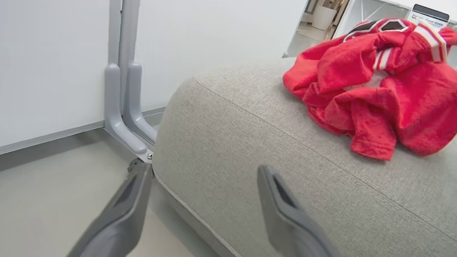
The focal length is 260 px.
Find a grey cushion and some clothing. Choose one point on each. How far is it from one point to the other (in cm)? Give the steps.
Grey cushion: at (418, 214), depth ≈ 27.6 cm
Clothing: at (380, 89), depth ≈ 28.5 cm
Difference across the image ≈ 14.2 cm
Depth difference = 28.5 - 27.6 = 0.9 cm
Total distance = √(difference across the image² + depth difference²) = √(14.2² + 0.9²) = 14.2 cm
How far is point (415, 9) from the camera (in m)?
2.388
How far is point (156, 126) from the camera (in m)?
0.820
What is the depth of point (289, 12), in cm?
112.8
